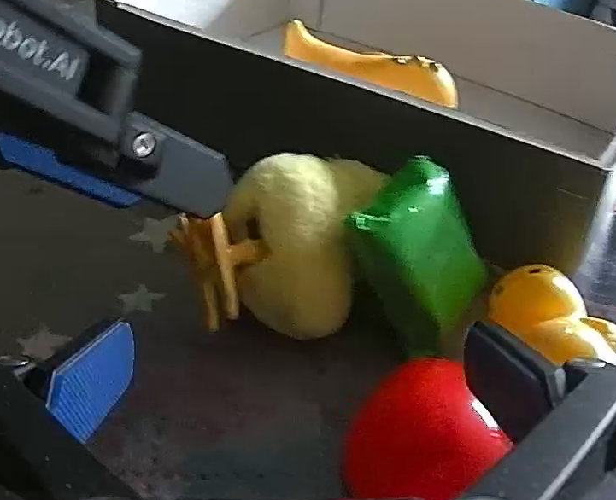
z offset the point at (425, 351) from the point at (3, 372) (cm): 13.5
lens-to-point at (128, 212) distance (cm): 29.6
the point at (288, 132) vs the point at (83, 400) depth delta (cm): 17.9
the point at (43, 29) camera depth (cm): 9.7
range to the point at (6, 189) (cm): 30.3
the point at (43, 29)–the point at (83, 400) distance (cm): 6.5
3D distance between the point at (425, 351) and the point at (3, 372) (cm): 16.3
